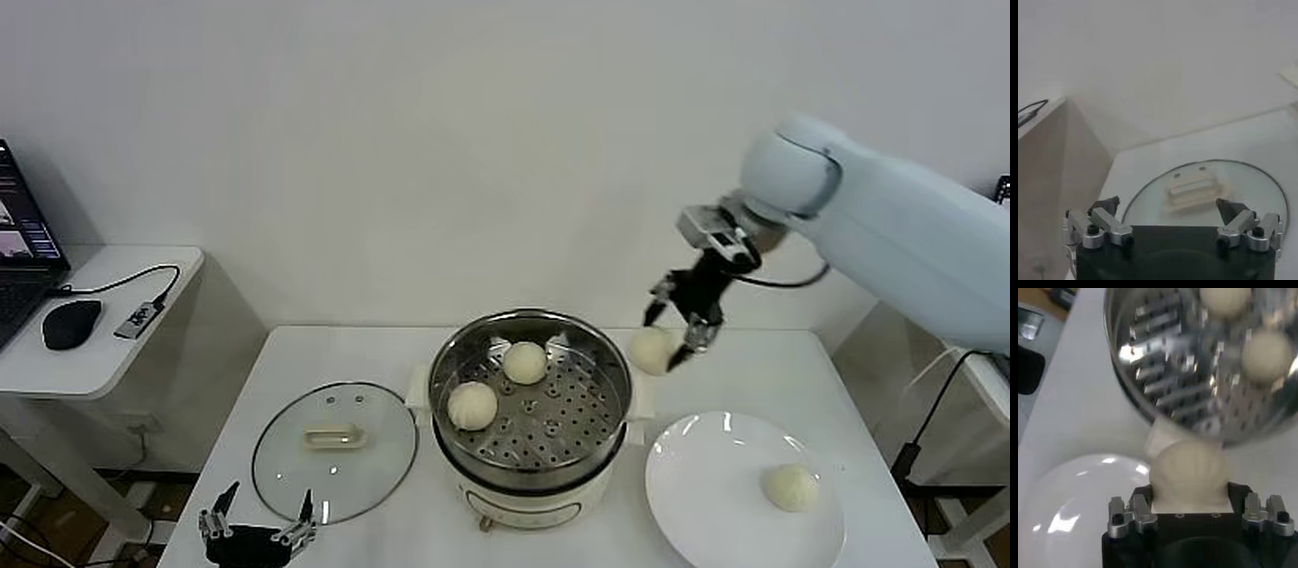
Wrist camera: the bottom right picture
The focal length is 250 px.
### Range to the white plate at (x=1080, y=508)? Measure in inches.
18.3in

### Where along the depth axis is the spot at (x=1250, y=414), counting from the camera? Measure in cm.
36.1cm

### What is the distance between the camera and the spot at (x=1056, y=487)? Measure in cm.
45.6cm

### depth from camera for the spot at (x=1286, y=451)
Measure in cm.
50.0cm

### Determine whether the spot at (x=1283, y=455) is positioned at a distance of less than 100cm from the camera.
yes

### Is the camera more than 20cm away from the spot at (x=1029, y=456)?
yes

